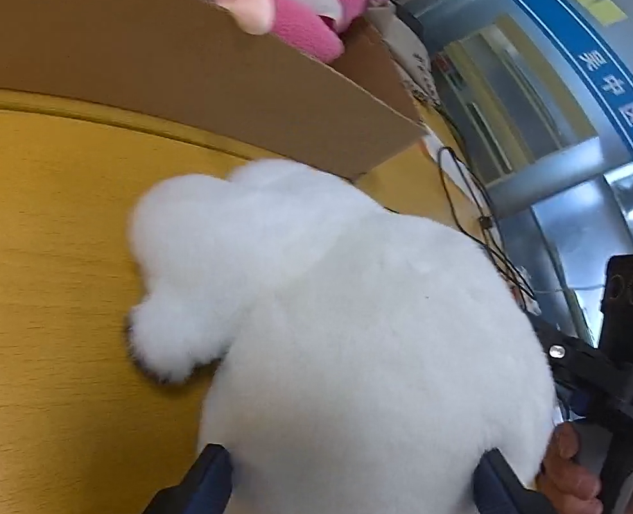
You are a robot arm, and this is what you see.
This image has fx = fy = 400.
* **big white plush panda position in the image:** (361, 360)
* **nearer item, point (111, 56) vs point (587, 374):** point (587, 374)
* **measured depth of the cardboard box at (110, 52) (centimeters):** 15.7
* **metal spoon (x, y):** Not in view
